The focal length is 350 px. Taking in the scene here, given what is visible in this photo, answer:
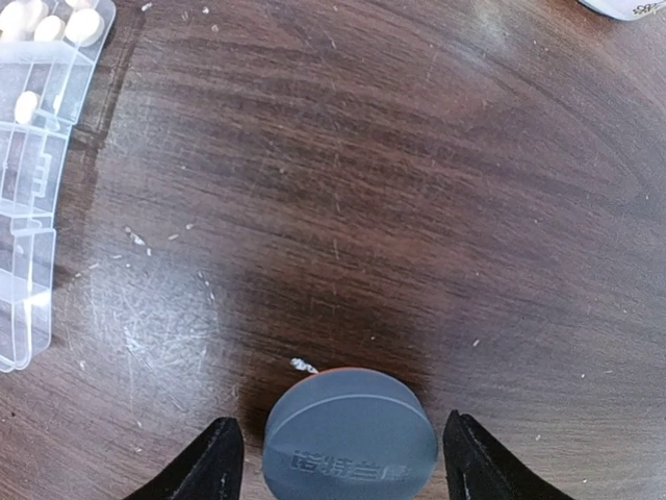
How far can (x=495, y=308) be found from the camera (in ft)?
0.344

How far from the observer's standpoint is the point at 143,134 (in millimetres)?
89

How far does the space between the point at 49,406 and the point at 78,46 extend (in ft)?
0.419

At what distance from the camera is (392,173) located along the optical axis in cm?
9.7

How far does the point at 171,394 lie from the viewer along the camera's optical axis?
97mm

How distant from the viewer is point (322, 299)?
99 mm

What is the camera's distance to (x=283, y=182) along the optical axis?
95 mm

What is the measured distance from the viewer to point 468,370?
4.18 inches

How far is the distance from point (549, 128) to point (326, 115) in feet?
0.249

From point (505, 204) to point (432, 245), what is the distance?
28mm

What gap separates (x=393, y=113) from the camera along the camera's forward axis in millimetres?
96

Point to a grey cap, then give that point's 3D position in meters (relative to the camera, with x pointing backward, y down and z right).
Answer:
[349, 438], at (-0.085, 0.051, 0.003)

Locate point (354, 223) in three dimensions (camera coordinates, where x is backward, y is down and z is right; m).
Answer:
(-0.098, -0.007, 0.004)

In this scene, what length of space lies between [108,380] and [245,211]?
0.074 m

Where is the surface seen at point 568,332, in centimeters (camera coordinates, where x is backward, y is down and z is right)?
(-11.0, 3.2, 8.6)
